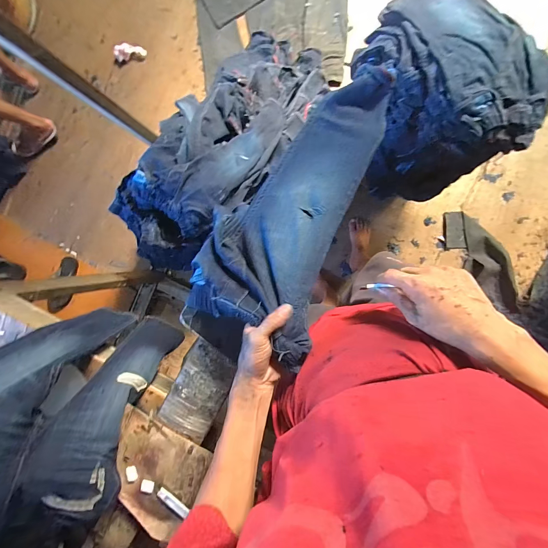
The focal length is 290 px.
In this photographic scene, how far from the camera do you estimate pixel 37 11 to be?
141.6cm

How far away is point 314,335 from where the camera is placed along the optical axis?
1.491 ft

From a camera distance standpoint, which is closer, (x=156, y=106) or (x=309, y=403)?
(x=309, y=403)

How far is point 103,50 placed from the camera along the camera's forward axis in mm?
1455

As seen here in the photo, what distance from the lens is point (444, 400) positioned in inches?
10.09

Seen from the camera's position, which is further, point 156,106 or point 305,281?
point 156,106

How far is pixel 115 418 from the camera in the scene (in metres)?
0.515

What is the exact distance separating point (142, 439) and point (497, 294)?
1536 millimetres

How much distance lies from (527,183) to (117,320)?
1758mm

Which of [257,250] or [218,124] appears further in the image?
[218,124]

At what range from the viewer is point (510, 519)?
0.169 m

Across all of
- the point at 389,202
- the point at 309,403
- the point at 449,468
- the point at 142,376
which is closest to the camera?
the point at 449,468

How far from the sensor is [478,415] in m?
0.235

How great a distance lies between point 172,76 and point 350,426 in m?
1.743

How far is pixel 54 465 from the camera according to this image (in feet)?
1.478

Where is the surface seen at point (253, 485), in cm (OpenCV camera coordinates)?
(-2.8, 28.6, 39.1)

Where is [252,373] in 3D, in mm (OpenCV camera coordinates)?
(-30, 138, 398)

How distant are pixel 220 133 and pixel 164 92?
0.771 metres

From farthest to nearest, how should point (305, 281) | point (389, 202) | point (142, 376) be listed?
point (389, 202), point (142, 376), point (305, 281)

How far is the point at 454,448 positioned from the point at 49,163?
6.168ft

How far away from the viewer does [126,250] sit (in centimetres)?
152.2

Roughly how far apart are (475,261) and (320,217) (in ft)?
4.073

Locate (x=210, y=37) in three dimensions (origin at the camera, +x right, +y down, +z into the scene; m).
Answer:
(-0.313, -1.161, 1.419)
